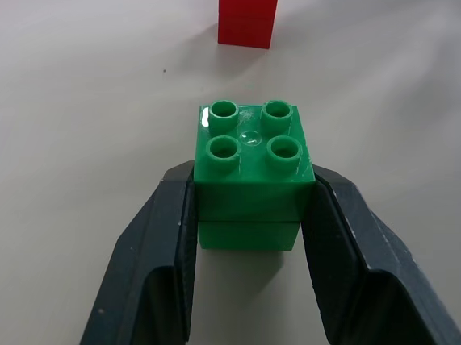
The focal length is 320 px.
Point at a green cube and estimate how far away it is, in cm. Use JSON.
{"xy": [249, 176], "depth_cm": 8.1}
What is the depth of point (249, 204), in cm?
8.7
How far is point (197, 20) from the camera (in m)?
0.21
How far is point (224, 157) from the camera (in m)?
0.09
